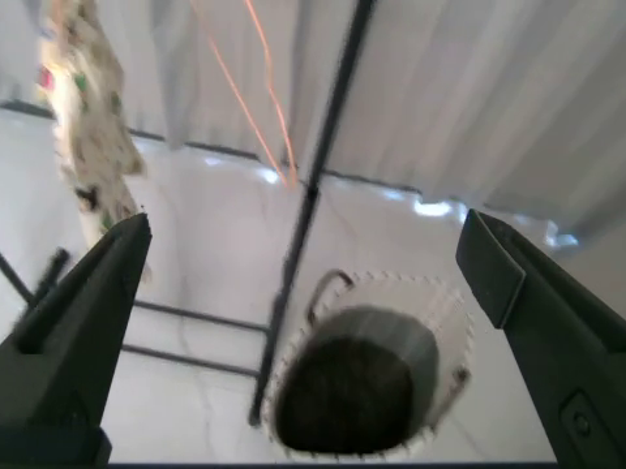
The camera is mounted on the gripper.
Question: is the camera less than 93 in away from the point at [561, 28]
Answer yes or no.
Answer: Yes

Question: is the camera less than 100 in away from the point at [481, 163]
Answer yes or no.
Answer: Yes

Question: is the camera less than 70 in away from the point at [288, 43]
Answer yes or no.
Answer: Yes

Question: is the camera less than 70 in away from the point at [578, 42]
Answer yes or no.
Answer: Yes

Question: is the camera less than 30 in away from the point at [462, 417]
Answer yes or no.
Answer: No

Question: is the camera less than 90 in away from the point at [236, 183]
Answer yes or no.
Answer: Yes

